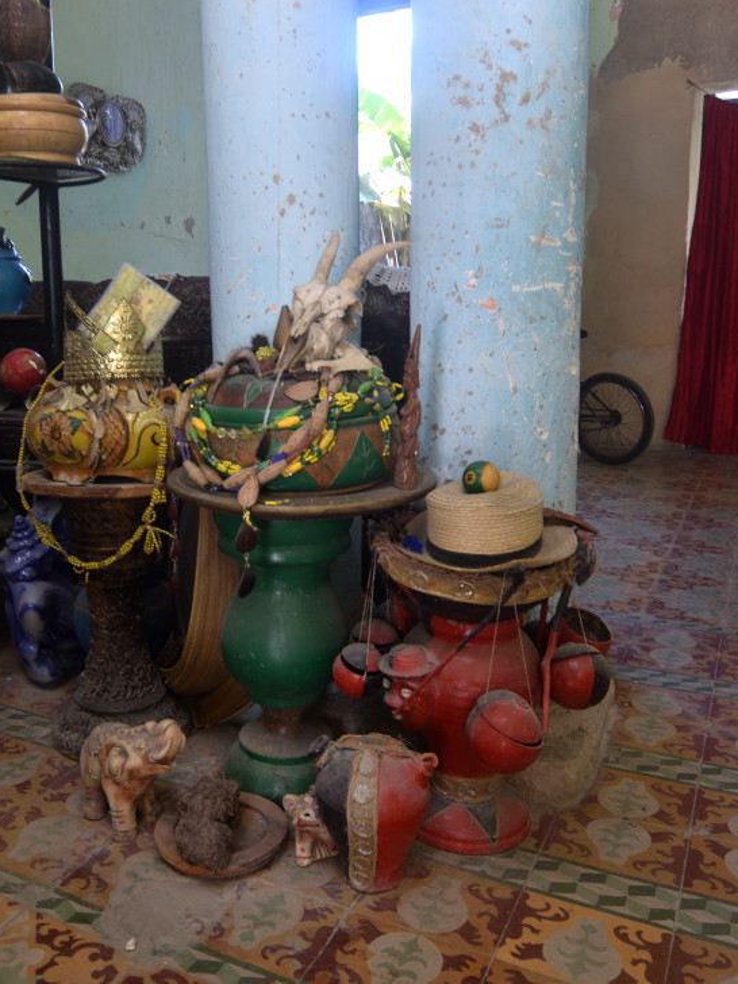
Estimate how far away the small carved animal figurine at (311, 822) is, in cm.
163.9
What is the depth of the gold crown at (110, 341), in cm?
207.4
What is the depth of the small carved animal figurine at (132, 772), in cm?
172.3
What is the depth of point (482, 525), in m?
1.646
